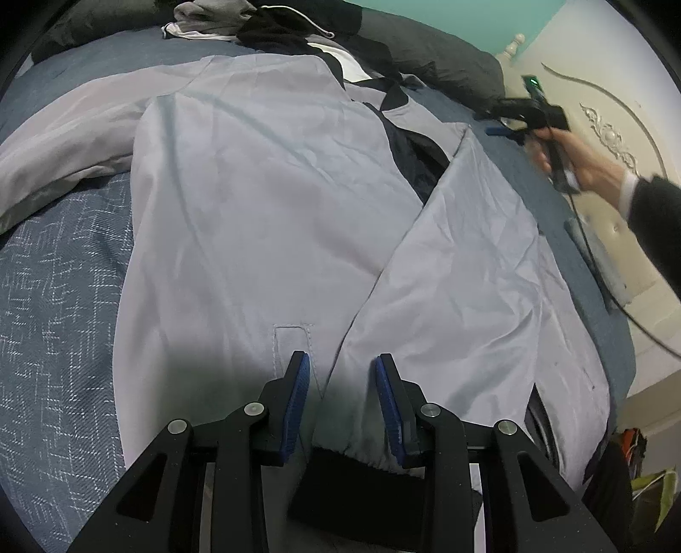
- What's the distance to point <173, 371> from the camera position? Answer in mm.
- 87 mm.
- How far away from the viewer does the pale lilac-grey jacket located at <264, 191> sit? Answer in mm.
- 136 mm.
- Distance of point <486, 481> relative to the pale lilac-grey jacket located at <264, 191>? Answer in mm.
- 163 mm.
- If I drew a straight line from point <145, 226> to point <173, 371>, how long would it be? Answer in mm.
- 68 mm.
- Tell me how far it is between point <387, 81> and point <159, 127>. Answer in mm.
- 419 mm.
- Does point <145, 226> fall at a range of less than 200 mm from the camera?
- Yes.
